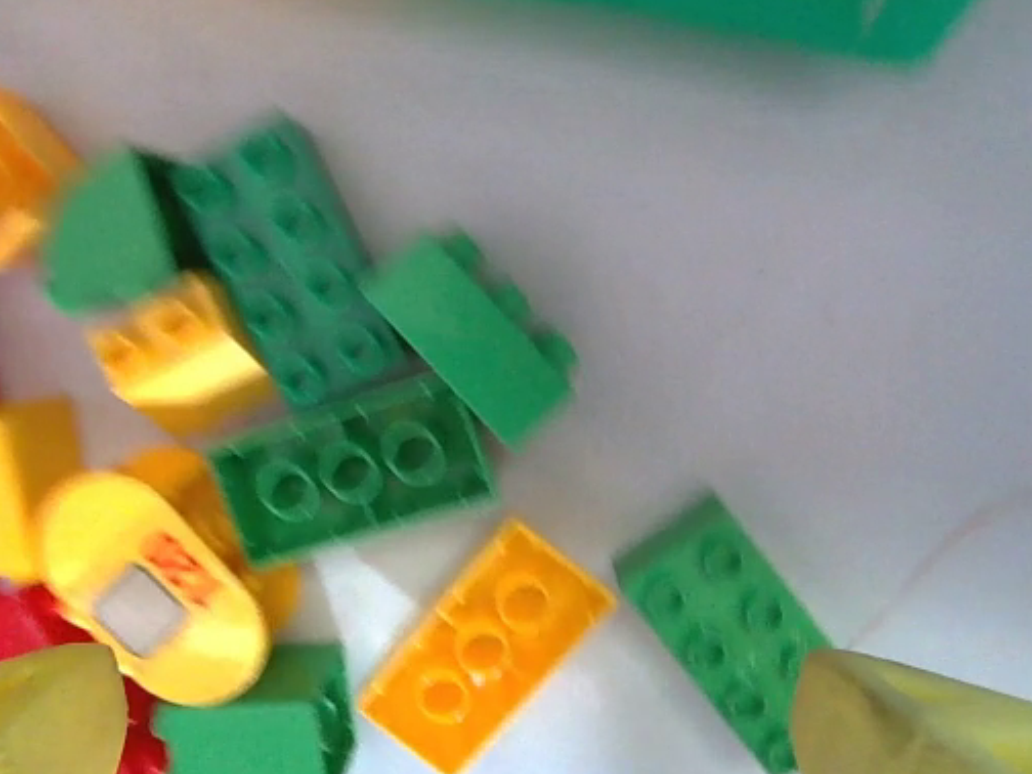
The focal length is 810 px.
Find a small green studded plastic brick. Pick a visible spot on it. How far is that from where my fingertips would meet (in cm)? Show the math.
Where the fingertips would meet: pixel (460, 687), depth ≈ 9.4 cm
Small green studded plastic brick: pixel (373, 461), depth ≈ 18.9 cm
Ahead = object depth - fingertip depth = 18.9 - 9.4 = 9.5 cm
Right of the fingertips ≈ -1.9 cm
Down from the fingertips ≈ -1.9 cm
Distance = √(ahead² + right² + down²) = √(9.5² + (-1.9)² + (-1.9)²) = 9.9 cm
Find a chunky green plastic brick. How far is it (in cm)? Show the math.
Position in the image: (695, 578)
Opposite edges: (691, 675), (792, 594)
Size in pixels = √((792 - 691)² + (675 - 594)²) = 129 px
Physical size ≈ 3.0 cm
Distance from the camera = focal length × physical size / size in pixels = 810 × 3.0 / 129 = 18.8 cm
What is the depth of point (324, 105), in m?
0.197
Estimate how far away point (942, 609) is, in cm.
20.2
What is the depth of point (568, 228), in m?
0.196
